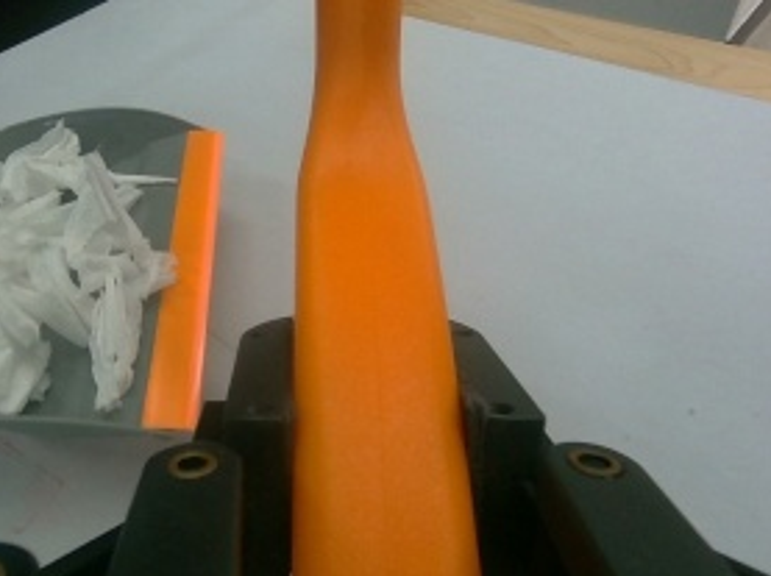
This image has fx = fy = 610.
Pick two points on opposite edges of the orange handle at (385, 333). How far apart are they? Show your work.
Actual size ≈ 2.3 cm
Edges: (296, 333), (449, 333)
Apparent size = 449 - 296 = 153 px
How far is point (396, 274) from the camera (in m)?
0.095
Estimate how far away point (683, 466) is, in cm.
20.2
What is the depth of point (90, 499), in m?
0.224
